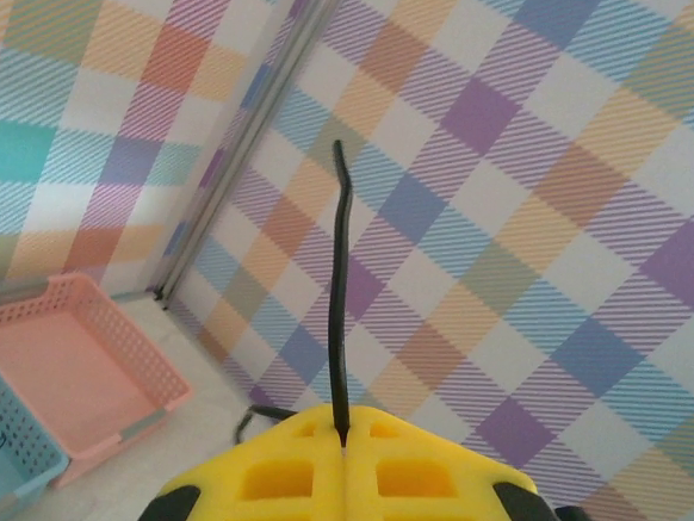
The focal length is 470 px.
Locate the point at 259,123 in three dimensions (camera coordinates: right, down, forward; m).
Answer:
(-0.161, -0.253, 0.856)

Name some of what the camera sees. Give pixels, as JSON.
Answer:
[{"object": "single black cable", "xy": [339, 278]}]

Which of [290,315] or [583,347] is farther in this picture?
[290,315]

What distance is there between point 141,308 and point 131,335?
0.174 m

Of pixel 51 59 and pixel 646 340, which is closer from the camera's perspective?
pixel 51 59

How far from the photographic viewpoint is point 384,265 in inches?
31.77

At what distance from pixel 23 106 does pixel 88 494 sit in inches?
19.38

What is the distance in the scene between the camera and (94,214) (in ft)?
2.440

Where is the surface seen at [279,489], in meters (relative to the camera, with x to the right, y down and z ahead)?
(-0.010, 0.036, 0.073)

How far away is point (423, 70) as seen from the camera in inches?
28.98

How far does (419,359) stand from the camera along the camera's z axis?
799mm

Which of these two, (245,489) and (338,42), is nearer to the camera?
(245,489)

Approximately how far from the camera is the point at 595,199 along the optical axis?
0.652 m

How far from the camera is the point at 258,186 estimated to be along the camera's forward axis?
90.3 cm

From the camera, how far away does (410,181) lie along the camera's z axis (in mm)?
768

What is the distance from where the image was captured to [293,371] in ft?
3.004

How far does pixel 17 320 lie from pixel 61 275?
9.1cm

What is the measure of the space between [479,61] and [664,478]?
25.74 inches
